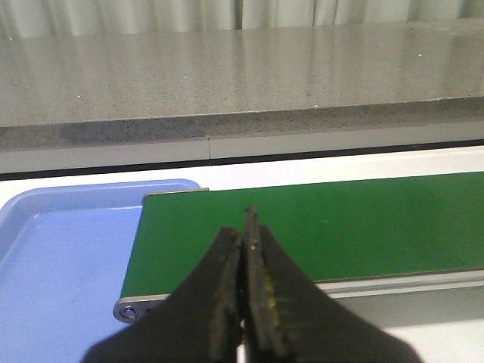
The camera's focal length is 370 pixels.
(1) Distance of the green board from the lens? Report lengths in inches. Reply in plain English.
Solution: The green board is at a depth of 14.9in.
